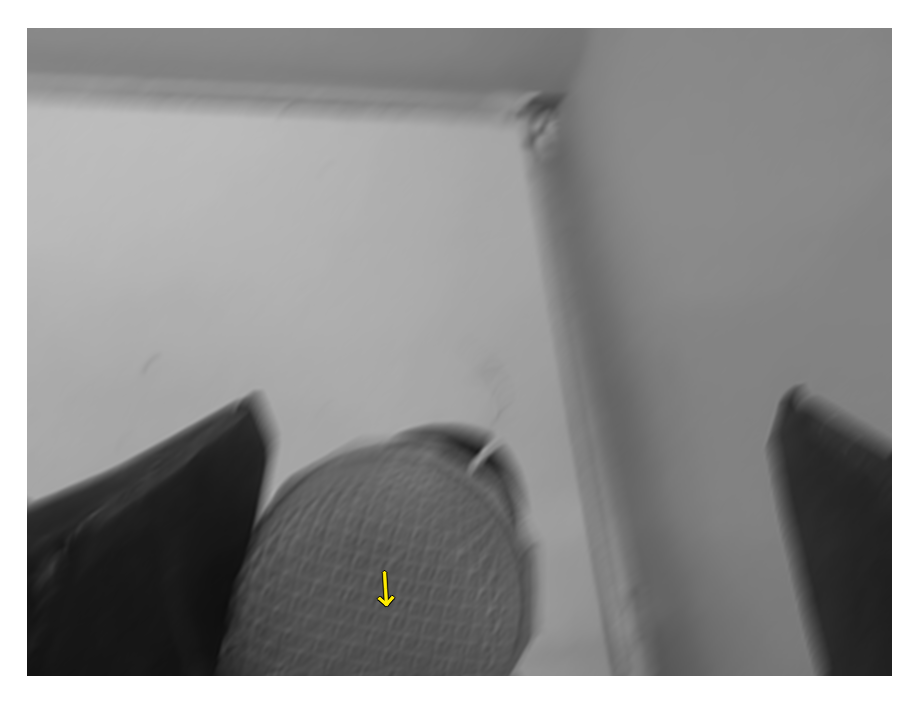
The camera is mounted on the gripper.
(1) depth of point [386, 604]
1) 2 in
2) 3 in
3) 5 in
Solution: 3)
